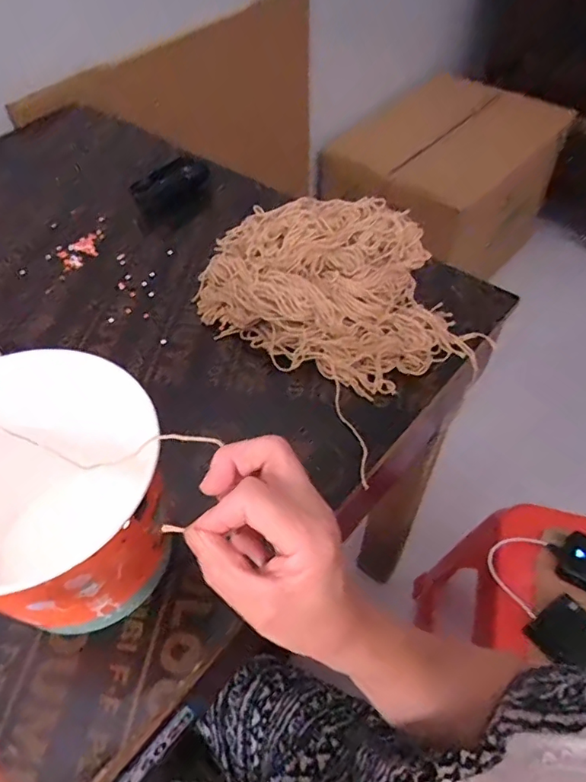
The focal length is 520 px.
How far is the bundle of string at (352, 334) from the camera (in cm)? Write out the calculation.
Opposite edges: (200, 275), (493, 347)
True size: about 30.6 cm
Size in pixels = sqrt((493 - 200)^2 + (347 - 275)^2) = 302 px
Depth = focal length * true size / size in pixels = 520 * 30.6 / 302 = 52.7 cm
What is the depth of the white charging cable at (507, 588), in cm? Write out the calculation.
Opposite edges: (529, 537), (530, 619)
True size: about 11.4 cm
Size in pixels = sqrt((530 - 529)^2 + (619 - 537)^2) = 82 px
Depth = focal length * true size / size in pixels = 520 * 11.4 / 82 = 72.3 cm
